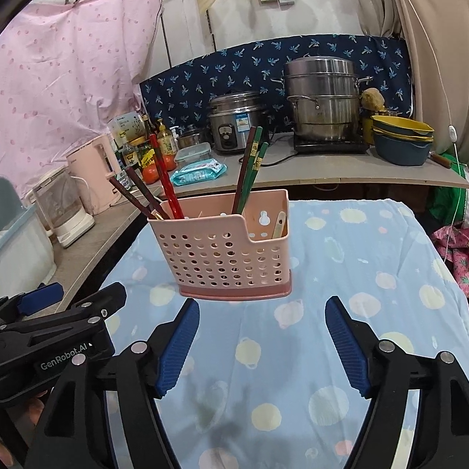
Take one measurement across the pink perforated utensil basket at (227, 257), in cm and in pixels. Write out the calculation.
Physical span: about 16.0 cm
Edges: (217, 194), (224, 300)
Apparent span = sqrt((224 - 217)^2 + (300 - 194)^2) = 106 px
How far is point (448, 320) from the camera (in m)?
0.238
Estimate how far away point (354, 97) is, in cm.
62.8
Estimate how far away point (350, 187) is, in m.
0.648
